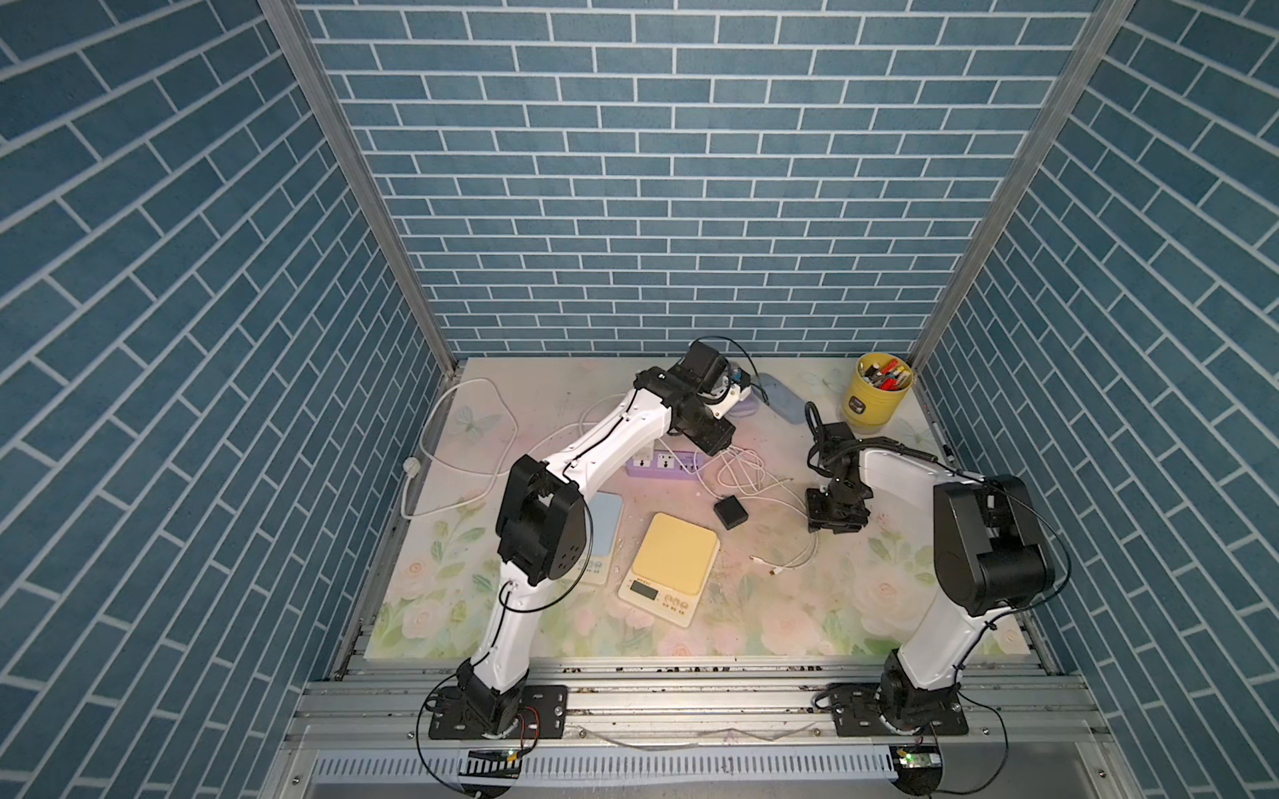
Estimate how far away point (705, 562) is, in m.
0.880
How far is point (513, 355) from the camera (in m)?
1.269
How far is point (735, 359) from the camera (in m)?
1.243
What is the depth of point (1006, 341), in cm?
95.1
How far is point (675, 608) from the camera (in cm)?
83.7
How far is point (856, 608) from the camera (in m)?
0.859
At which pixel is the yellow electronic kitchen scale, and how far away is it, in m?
(665, 579), 0.862 m
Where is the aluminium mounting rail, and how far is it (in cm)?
(689, 696), 78.0 cm
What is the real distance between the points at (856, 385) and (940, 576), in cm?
53.5
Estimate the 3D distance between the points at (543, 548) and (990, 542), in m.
0.482
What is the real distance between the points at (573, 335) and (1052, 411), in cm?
98.1
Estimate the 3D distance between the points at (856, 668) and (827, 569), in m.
0.163
